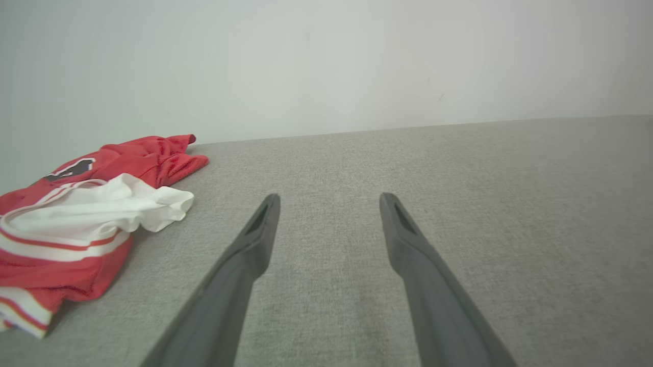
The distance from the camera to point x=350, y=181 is 9.8 in.
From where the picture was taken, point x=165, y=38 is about 17.2 in away.
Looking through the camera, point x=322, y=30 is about 17.4 in away.
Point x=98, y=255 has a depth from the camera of 6.5 in.
